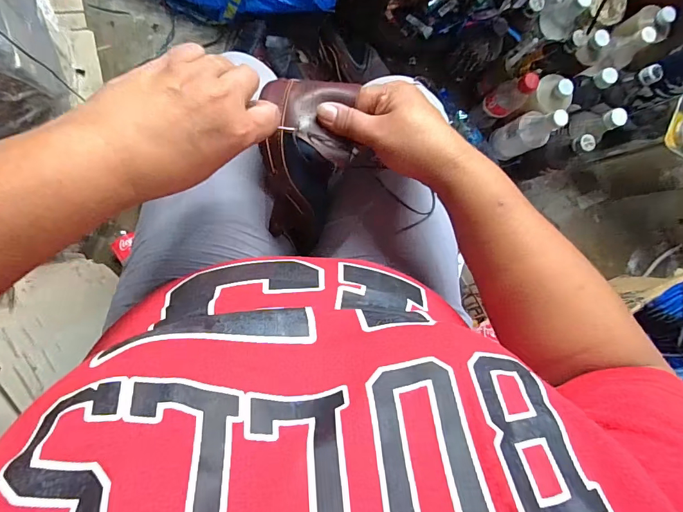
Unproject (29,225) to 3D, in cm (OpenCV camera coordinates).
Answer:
(-15.3, -1.5, 19.8)

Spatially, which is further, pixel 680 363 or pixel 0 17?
pixel 680 363

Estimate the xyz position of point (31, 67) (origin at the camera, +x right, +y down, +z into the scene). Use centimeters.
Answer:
(-37.1, -22.6, 48.1)

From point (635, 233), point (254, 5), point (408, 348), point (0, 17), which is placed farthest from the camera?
point (635, 233)

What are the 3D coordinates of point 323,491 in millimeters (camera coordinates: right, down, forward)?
(-7, 85, 145)

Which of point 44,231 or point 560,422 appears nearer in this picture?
point 560,422

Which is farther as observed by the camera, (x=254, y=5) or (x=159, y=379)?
(x=254, y=5)

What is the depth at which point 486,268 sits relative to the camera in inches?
12.34

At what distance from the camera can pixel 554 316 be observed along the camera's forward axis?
0.924 ft

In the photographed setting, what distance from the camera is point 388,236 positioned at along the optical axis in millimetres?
402

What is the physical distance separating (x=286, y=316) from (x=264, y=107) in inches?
5.97

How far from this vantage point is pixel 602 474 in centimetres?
16.2

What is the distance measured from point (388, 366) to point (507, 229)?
0.159 meters

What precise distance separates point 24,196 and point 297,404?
16.2 cm

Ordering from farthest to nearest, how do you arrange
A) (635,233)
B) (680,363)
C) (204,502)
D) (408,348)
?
(635,233) → (680,363) → (408,348) → (204,502)

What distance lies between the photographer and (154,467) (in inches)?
5.67

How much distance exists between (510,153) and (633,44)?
287 millimetres

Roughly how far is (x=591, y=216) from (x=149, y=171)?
95.2 centimetres

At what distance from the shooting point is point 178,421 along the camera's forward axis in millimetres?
158

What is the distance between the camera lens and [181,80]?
241 mm

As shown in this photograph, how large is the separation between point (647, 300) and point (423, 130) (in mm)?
613

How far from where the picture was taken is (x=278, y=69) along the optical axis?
0.774 meters

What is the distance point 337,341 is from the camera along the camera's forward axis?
0.209 meters
